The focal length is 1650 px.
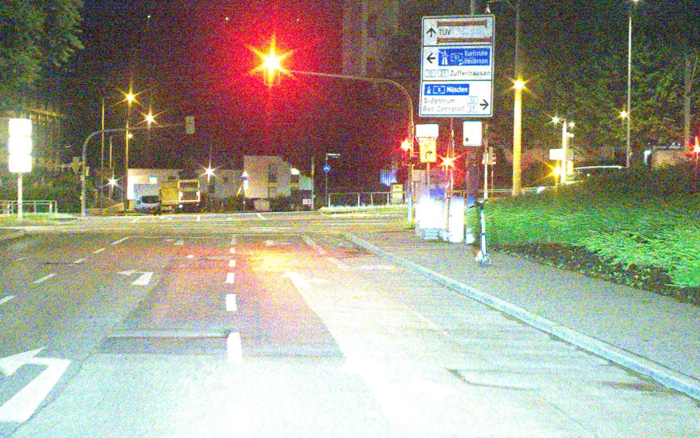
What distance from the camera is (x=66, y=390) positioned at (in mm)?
12047

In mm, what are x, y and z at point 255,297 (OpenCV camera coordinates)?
(-1272, 1044, 22190)

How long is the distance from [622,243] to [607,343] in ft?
42.8

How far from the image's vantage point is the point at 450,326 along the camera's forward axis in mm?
18661

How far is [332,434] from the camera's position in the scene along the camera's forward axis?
1012cm

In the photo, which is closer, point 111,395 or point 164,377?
point 111,395

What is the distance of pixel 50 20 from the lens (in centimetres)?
3903

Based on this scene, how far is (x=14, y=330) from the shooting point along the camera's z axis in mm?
16792

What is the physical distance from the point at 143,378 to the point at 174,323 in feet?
17.2

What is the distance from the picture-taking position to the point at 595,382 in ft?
44.7

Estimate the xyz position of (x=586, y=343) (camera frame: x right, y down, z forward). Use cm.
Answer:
(249, 130, 1730)

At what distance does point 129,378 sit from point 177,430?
2.61 metres

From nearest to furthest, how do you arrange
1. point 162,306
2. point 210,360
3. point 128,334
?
1. point 210,360
2. point 128,334
3. point 162,306

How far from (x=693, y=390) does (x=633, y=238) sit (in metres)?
16.2

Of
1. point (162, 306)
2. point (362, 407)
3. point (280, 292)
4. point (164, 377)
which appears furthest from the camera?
point (280, 292)

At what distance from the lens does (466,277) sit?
87.4ft

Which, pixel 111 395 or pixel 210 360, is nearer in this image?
pixel 111 395

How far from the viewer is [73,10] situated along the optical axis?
4099 centimetres

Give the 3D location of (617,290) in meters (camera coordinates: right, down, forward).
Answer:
(3.84, 1.02, 23.57)

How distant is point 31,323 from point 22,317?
61cm

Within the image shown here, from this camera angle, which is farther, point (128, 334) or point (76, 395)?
point (128, 334)

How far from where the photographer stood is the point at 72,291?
74.2 ft

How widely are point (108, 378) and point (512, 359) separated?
4.12 meters
